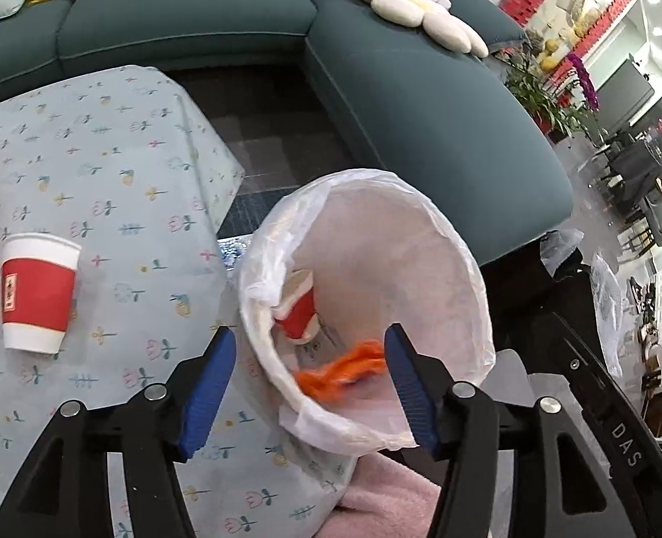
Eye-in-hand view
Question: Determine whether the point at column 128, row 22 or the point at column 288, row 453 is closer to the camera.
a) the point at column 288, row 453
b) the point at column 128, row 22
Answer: a) the point at column 288, row 453

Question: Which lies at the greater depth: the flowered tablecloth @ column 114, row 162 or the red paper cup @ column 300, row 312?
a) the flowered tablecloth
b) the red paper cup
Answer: b) the red paper cup

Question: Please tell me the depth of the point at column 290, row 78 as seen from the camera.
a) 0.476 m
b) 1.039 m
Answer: b) 1.039 m

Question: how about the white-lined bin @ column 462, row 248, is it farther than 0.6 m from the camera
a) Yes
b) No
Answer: b) No

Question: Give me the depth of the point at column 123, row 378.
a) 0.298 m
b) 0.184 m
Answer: b) 0.184 m

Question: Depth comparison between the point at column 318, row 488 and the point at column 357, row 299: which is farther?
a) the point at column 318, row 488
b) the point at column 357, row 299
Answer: b) the point at column 357, row 299

